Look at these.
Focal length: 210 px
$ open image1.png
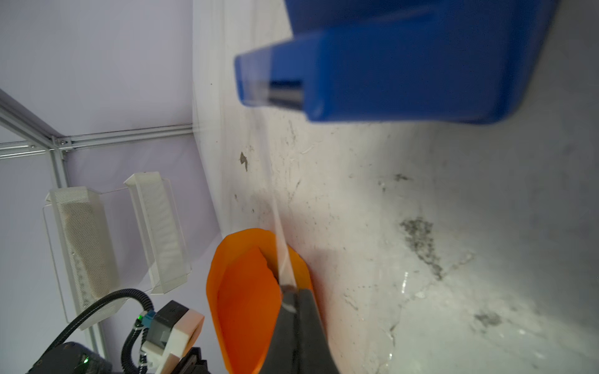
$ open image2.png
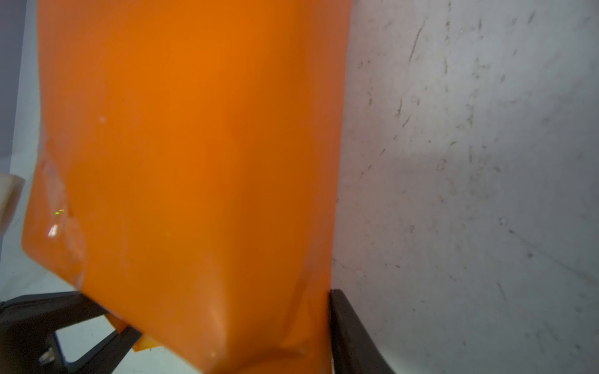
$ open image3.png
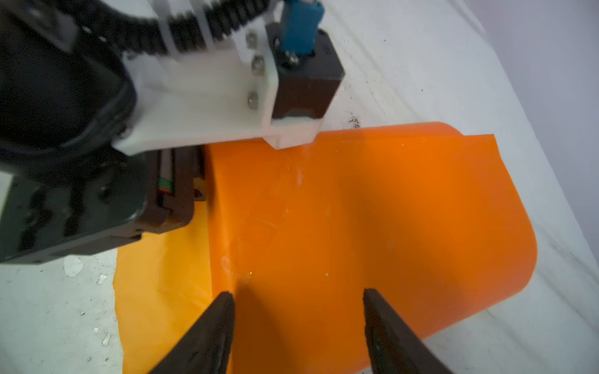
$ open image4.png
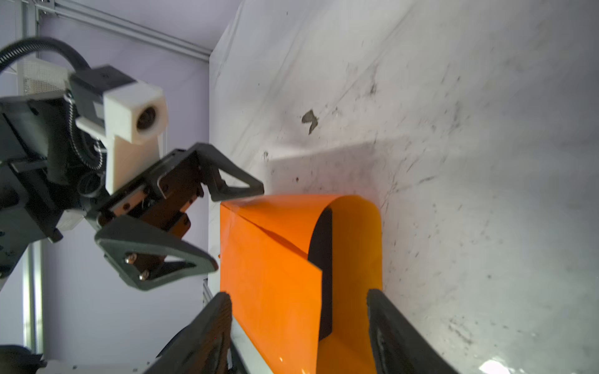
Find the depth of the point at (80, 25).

Around 53.0 cm.

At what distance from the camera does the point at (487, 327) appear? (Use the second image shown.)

Around 8.8 cm.

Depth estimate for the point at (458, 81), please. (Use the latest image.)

Around 13.7 cm.

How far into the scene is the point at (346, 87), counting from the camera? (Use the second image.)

Around 12.0 cm.

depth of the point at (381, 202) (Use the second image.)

Around 10.9 cm.

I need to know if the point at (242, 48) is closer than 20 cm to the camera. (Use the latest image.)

Nope.

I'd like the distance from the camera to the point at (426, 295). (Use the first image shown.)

Around 10.1 cm.

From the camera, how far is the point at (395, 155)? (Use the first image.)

Around 9.9 cm.

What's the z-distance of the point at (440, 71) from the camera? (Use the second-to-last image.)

Around 30.9 cm.

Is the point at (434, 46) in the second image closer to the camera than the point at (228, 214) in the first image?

Yep.

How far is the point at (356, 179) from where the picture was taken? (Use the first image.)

Around 12.4 cm.

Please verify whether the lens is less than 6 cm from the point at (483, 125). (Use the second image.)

Nope.

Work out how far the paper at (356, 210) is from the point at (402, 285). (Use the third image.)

Around 5.0 cm.

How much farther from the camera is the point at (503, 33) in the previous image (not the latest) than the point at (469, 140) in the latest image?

22.3 cm.

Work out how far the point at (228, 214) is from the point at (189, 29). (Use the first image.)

Around 38.0 cm.

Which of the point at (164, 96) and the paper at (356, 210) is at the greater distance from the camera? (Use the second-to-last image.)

The paper at (356, 210).

